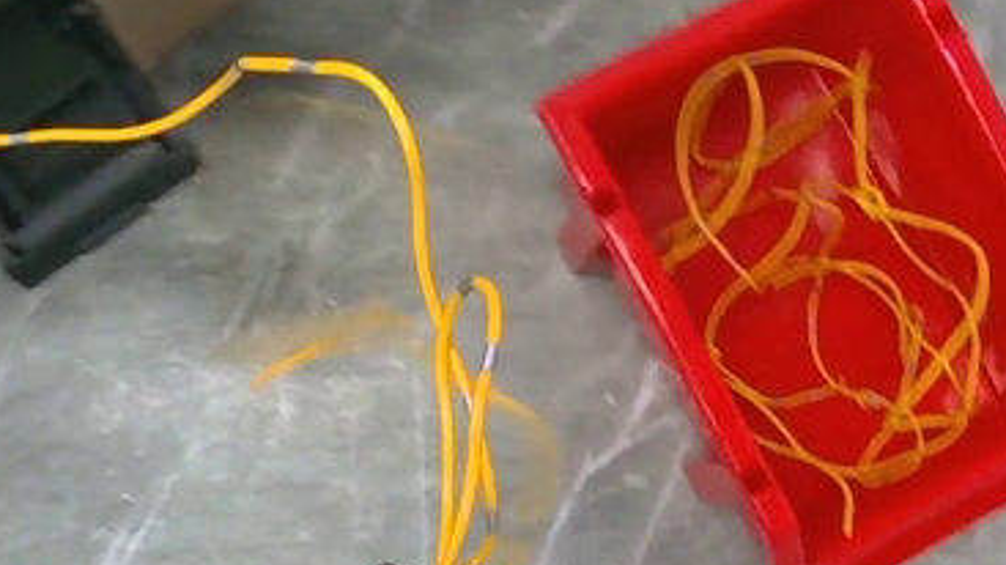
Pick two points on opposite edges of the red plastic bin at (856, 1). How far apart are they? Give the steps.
Actual size ≈ 18.1 cm
Opposite edges: (696, 19), (975, 520)
Size in the image = √((975 - 696)² + (520 - 19)²) = 573 px
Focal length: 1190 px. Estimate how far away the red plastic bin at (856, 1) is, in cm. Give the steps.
Depth = focal length × actual size / size in the image = 1190 × 18.1 / 573 = 37.6 cm
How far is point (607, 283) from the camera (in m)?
0.413
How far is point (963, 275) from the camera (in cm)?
38.9
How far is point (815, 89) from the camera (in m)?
0.389
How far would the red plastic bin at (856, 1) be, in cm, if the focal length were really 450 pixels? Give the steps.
Depth = focal length × actual size / size in the image = 450 × 18.1 / 573 = 14.2 cm
